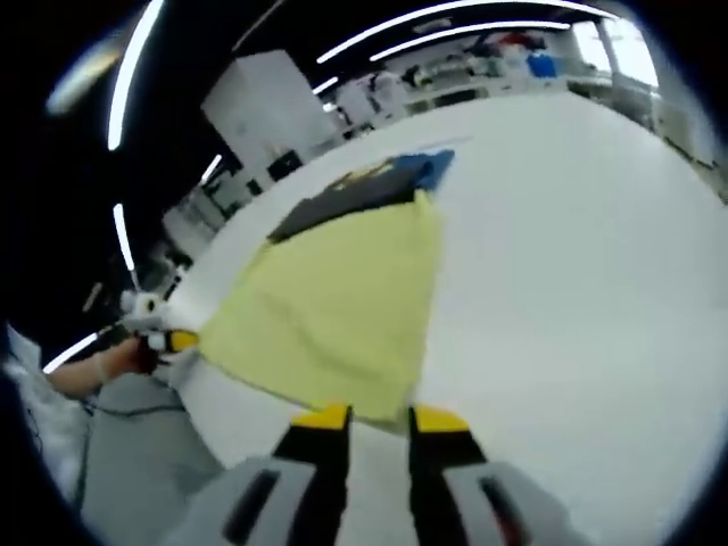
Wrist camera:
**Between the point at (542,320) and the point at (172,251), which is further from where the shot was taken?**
The point at (172,251).

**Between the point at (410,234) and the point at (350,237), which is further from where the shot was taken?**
The point at (350,237).

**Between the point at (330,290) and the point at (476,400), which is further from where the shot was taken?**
The point at (330,290).

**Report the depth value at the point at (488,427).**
Approx. 9.6 cm.

